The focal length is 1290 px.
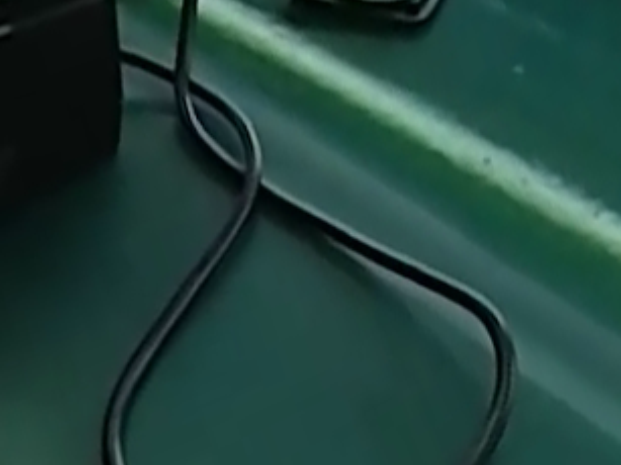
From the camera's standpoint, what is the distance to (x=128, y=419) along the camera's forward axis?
384 mm

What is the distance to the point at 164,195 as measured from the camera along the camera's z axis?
1.601 feet

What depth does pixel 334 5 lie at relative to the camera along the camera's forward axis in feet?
1.847

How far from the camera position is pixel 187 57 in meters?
0.498

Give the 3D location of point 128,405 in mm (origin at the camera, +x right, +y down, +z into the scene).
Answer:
(-54, 51, 386)

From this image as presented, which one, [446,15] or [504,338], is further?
[446,15]

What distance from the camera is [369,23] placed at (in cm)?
55.2

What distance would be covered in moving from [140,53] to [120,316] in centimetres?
9.8

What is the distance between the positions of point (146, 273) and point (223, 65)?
86 mm

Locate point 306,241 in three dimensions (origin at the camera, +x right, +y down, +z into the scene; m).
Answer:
(-0.001, 0.003, 0.447)

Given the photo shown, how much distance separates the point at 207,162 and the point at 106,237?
5.5cm

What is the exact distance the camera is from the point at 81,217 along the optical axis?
462mm

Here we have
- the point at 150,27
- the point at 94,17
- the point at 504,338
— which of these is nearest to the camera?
the point at 504,338

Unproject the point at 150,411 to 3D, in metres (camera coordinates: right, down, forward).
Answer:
(-0.048, 0.054, 0.389)

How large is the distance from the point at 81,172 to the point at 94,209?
1.5 cm

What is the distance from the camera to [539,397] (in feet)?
1.250

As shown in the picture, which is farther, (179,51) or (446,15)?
(446,15)

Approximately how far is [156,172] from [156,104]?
0.095 ft

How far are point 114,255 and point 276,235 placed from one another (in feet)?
0.236

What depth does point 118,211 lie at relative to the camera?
1.554ft

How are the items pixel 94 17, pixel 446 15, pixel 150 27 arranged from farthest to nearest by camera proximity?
pixel 446 15, pixel 150 27, pixel 94 17

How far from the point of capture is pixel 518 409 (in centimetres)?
38.1
